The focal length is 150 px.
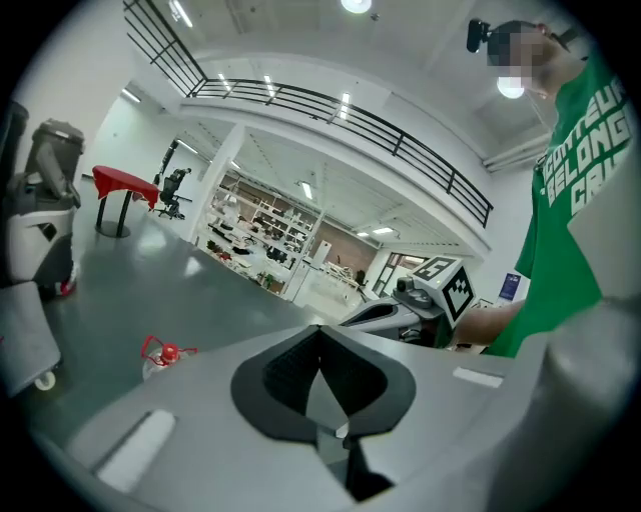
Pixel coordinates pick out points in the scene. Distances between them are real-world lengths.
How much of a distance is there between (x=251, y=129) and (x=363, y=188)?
2.564 meters

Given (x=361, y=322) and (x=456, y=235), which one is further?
(x=456, y=235)

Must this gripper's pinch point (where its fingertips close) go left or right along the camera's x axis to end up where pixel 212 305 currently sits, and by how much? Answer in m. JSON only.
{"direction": "left", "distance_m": 1.157}

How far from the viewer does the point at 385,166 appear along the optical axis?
204.7 cm

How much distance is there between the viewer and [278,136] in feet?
6.854

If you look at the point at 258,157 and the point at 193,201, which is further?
the point at 258,157

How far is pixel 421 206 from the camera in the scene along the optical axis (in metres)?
2.090

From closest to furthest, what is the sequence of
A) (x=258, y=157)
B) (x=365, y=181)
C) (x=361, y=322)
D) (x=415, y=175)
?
(x=361, y=322) < (x=415, y=175) < (x=365, y=181) < (x=258, y=157)

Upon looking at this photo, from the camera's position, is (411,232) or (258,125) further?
(411,232)

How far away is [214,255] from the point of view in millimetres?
2573

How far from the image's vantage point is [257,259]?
269.5 cm

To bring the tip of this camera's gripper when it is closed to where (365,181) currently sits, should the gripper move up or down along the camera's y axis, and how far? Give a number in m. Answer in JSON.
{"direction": "up", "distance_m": 1.273}

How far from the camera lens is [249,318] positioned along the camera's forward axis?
1543 millimetres

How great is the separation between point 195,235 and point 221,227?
1.731 ft

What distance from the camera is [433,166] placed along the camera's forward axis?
2249 millimetres

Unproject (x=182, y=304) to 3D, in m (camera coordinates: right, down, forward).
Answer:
(-1.306, 0.497, 1.098)

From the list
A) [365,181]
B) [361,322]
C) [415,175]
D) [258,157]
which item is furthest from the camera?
[258,157]

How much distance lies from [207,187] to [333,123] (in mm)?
2498

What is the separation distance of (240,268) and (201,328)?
185.7 centimetres

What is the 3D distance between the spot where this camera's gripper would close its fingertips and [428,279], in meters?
0.154

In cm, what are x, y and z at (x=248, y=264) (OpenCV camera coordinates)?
(-154.2, 26.1, 308.5)

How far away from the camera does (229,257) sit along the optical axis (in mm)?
2842

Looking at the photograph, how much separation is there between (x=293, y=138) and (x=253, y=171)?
4389 millimetres

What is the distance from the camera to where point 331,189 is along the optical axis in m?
4.114

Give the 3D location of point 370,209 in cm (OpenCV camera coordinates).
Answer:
(143.7, -124.1, 412.2)

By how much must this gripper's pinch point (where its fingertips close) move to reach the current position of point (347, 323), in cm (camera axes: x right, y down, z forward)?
(2.7, 3.8, 7.1)

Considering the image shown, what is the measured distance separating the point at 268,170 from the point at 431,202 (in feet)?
16.326
